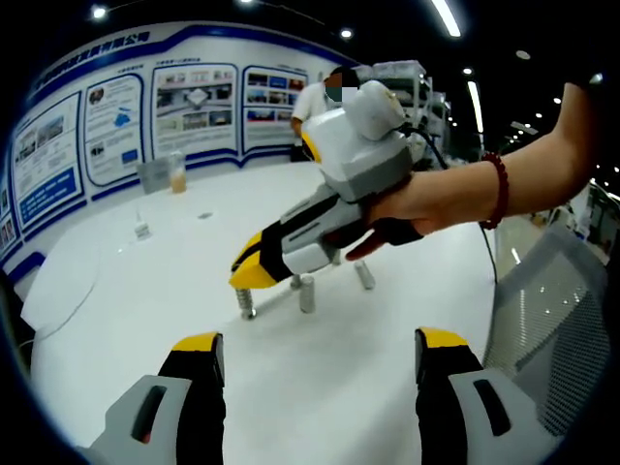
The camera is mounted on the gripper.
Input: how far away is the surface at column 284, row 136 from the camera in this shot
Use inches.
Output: The surface at column 284, row 136 sits about 95.4 in away.
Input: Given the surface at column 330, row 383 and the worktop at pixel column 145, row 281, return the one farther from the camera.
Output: The worktop at pixel column 145, row 281 is more distant.
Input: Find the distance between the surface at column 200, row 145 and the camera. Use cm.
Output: That's 174.7 cm.
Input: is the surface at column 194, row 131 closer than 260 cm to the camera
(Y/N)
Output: Y
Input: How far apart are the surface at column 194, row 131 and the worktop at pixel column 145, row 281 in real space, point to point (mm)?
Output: Roughly 2048 mm.
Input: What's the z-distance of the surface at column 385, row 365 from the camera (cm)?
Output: Estimated at 15.9 cm.
